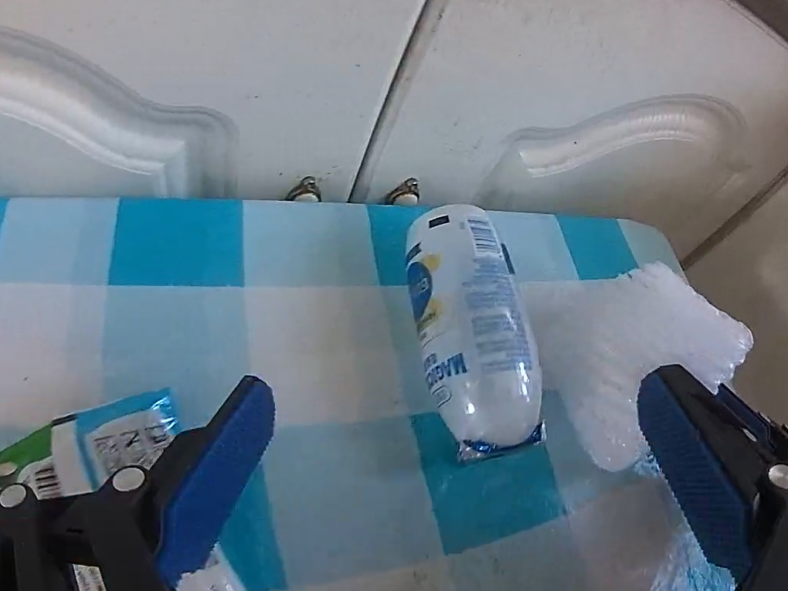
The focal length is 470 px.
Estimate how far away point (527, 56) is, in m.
0.192
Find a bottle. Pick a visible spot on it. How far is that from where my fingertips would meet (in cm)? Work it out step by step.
Where the fingertips would meet: pixel (454, 370), depth ≈ 13.1 cm
Bottle: pixel (477, 344), depth ≈ 14.7 cm
Ahead = object depth - fingertip depth = 14.7 - 13.1 = 1.6 cm
Right of the fingertips ≈ 0.7 cm
Down from the fingertips ≈ -0.4 cm
Total distance = √(ahead² + right² + down²) = √(1.6² + 0.7² + (-0.4)²) = 1.8 cm
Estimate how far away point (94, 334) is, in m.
0.125
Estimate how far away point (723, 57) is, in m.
0.223
